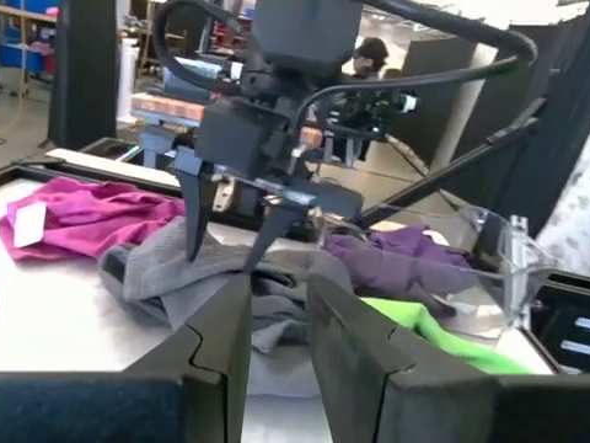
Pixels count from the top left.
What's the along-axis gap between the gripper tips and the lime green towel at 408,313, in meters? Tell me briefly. About 0.229m along the axis.
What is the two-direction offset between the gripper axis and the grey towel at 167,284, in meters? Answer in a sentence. The gripper should go 0.082m left and 0.117m down.
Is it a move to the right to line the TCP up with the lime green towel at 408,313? yes
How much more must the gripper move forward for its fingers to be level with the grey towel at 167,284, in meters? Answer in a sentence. The grey towel at 167,284 is 0.222m ahead.
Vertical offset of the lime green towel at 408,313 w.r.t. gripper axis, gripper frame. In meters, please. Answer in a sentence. Moving 0.151m down aligns it.
